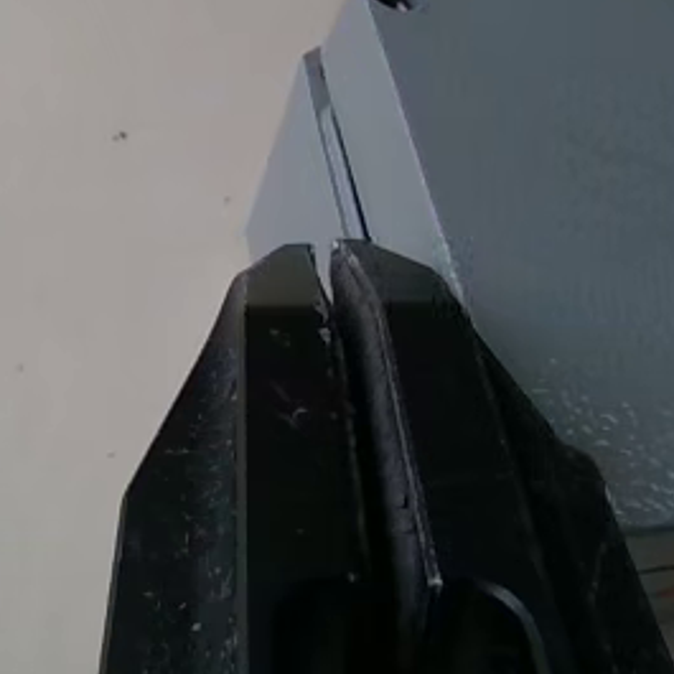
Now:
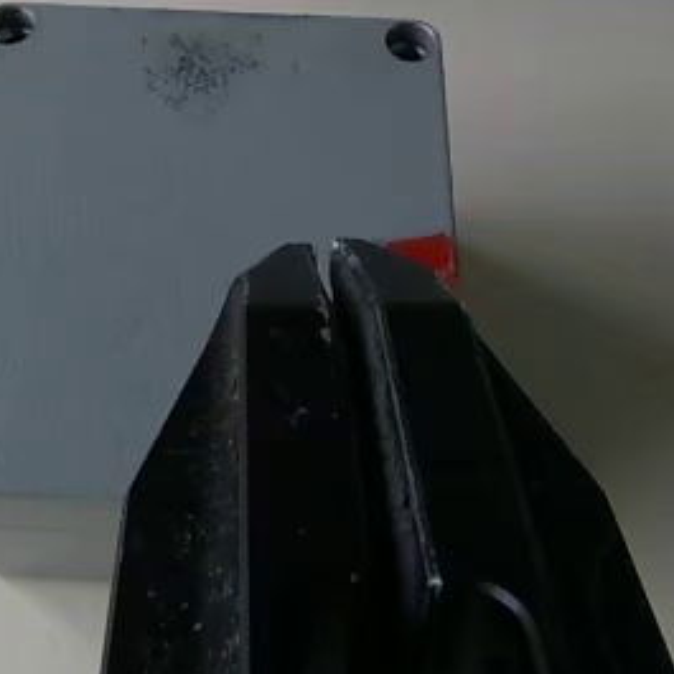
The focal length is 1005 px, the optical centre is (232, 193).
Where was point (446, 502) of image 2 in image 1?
on the gripper
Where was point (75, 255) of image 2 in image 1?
out of view
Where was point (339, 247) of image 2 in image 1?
on the gripper
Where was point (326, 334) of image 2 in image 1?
on the gripper
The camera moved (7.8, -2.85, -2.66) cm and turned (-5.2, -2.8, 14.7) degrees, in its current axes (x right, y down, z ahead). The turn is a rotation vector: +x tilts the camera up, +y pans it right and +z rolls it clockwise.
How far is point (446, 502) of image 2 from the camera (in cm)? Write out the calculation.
Same point in image 1: it moves with the camera, so can't triangulate
Depth ≈ 6.1 cm
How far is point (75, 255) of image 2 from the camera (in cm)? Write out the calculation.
Same point in image 1: out of view, so can't triangulate
Depth ≈ 13.6 cm
